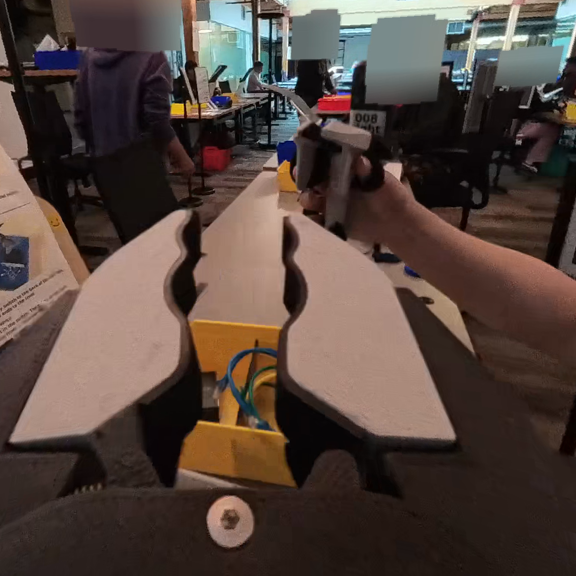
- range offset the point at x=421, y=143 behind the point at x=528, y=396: 1.9 feet
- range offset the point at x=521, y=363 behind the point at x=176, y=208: 1.4 feet
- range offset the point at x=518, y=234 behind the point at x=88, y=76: 5.6 feet
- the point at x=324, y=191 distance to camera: 1.3 feet
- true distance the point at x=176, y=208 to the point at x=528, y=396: 5.1 feet
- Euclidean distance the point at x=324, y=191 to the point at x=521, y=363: 6.1 feet
